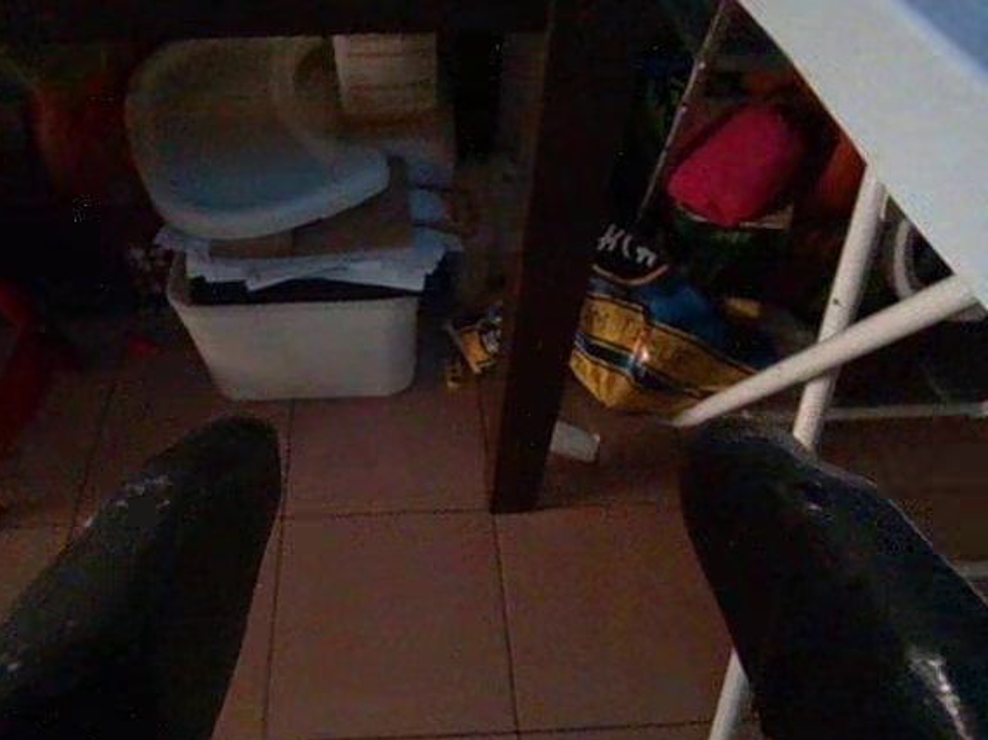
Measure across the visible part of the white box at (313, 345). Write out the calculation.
Real size ~ 28.7 cm
Edge pixels: (184, 323), (412, 363)
Apparent size = sqrt((412 - 184)**2 + (363 - 323)**2) = 231 px
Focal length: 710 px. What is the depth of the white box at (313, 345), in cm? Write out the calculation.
Distance from the camera = focal length * real size / apparent size = 710 * 28.7 / 231 = 88.2 cm
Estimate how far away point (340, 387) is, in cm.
94.2
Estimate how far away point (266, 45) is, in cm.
100.6
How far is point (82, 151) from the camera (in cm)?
88.6
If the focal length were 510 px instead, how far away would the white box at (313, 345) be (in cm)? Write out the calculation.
Distance from the camera = focal length * real size / apparent size = 510 * 28.7 / 231 = 63.4 cm
